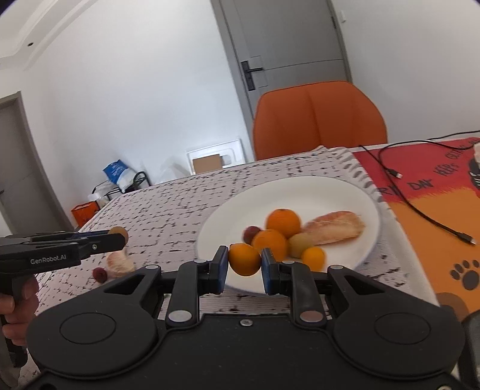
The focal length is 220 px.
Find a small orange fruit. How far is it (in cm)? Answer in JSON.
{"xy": [284, 221], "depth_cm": 24.5}
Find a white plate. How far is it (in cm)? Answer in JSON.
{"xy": [312, 196], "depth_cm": 30.0}
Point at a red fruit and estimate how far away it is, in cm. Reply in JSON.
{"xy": [247, 236], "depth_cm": 25.9}
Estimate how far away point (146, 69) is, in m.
1.52
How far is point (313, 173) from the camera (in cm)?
40.6
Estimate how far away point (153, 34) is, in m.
1.36
